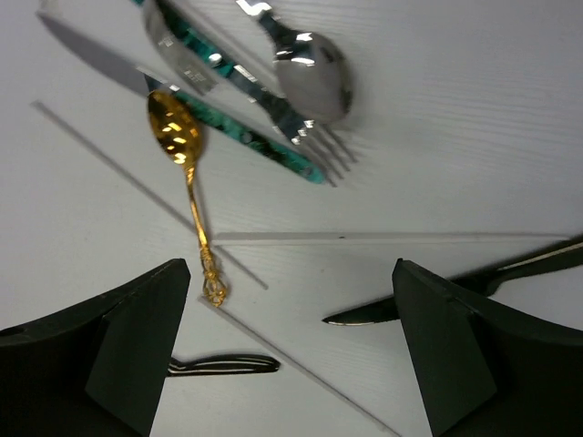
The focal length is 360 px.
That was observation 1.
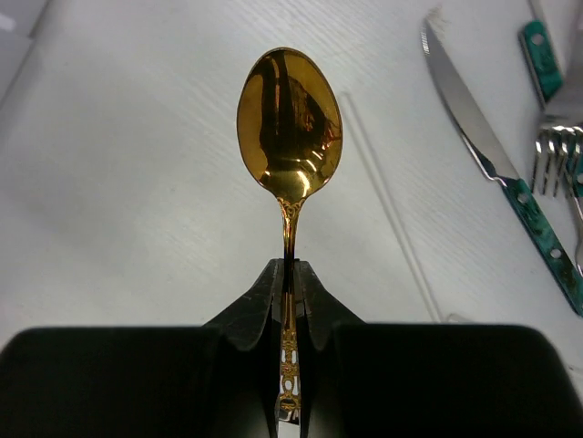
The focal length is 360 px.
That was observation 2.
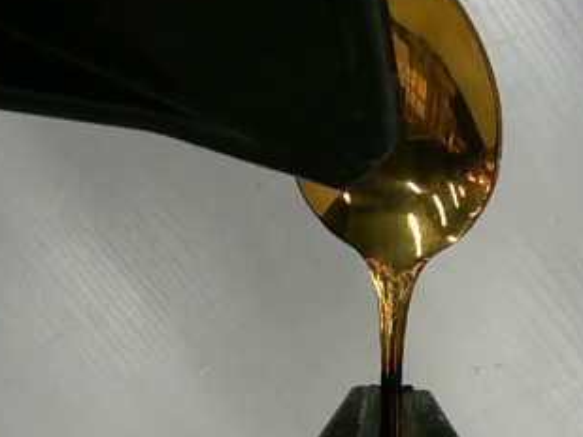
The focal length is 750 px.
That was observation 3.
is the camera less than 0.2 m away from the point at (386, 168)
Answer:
yes
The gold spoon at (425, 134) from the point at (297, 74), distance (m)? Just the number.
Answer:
0.036
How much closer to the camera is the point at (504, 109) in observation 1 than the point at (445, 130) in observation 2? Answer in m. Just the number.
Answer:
0.035
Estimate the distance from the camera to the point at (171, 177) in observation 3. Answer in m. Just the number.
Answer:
0.267
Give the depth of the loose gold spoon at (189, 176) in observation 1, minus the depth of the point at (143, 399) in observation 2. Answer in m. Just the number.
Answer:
0.230
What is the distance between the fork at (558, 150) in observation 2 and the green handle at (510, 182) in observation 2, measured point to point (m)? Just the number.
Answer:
0.033
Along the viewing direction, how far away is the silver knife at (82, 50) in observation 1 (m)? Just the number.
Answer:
0.254
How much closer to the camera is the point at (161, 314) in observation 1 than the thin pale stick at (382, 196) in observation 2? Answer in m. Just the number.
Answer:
0.130
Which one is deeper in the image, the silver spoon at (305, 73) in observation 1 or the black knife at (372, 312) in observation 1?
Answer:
black knife
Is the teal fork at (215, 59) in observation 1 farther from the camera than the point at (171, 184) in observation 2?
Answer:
no
